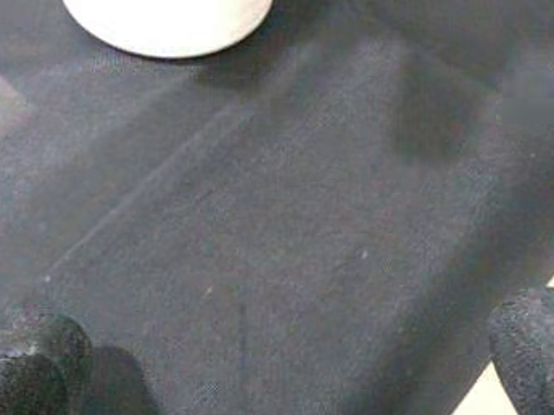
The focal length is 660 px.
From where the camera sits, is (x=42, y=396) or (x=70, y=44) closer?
(x=42, y=396)

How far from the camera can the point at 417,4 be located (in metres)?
0.199

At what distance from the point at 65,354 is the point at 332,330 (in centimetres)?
6.3

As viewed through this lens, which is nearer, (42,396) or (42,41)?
(42,396)

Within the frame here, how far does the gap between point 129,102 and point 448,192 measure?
81mm

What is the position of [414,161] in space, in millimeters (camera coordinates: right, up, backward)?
(34, 11, -165)

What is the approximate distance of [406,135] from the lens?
0.556 feet

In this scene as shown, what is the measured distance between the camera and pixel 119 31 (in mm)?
164

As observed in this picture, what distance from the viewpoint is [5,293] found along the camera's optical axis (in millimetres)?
127

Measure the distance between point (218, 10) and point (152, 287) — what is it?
7.1 centimetres

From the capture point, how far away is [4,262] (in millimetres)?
132

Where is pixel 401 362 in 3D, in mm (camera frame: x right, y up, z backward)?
(26, -32, -134)

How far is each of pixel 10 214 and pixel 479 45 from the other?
135 millimetres

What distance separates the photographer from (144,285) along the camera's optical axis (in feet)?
0.436

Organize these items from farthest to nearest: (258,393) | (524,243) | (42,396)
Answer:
1. (524,243)
2. (258,393)
3. (42,396)

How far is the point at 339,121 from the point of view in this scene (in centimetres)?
16.9

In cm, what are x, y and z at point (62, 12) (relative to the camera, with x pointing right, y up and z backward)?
(-5.7, 5.2, -17.7)

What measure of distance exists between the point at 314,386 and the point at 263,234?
0.036m

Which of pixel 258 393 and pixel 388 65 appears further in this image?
pixel 388 65

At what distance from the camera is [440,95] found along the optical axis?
0.179 m

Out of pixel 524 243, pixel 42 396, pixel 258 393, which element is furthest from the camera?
pixel 524 243

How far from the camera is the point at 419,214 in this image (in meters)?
0.156

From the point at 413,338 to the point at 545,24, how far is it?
116 millimetres
